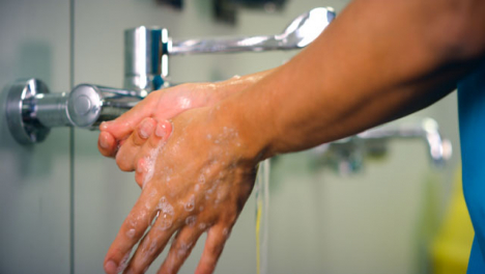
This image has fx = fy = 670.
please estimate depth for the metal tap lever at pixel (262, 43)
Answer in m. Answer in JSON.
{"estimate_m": 0.608}
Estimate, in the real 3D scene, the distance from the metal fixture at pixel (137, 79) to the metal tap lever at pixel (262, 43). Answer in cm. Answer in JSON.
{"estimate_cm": 12.4}
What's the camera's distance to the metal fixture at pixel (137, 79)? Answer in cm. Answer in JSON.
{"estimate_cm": 63.4}
